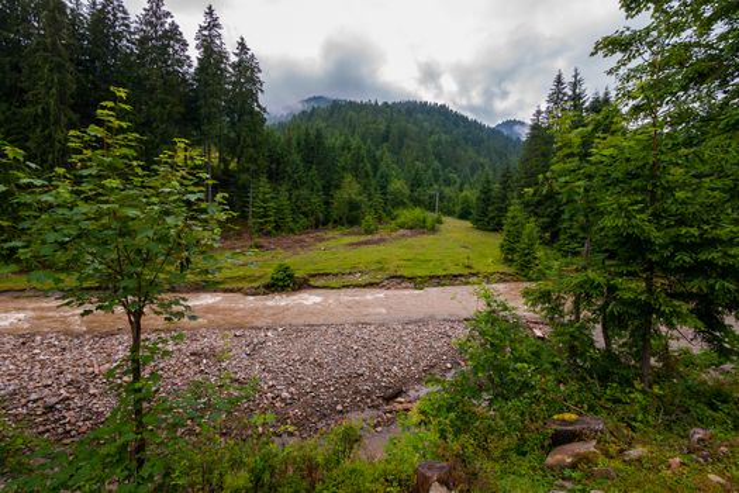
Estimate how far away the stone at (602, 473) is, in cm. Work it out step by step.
Edge pixels: (591, 473), (615, 473)
Actual span ≈ 27.2 cm
Apparent span = 615 − 591 = 24 px
Focal length ≈ 320 px
Depth = focal length × actual span / apparent span = 320 × 27.2 / 24 = 362.7 cm
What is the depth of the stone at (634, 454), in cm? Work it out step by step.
Edge pixels: (622, 456), (647, 451)
Actual span ≈ 31.6 cm
Apparent span = √((647 − 622)² + (456 − 451)²) = 25 px
Depth = focal length × actual span / apparent span = 320 × 31.6 / 25 = 404.5 cm
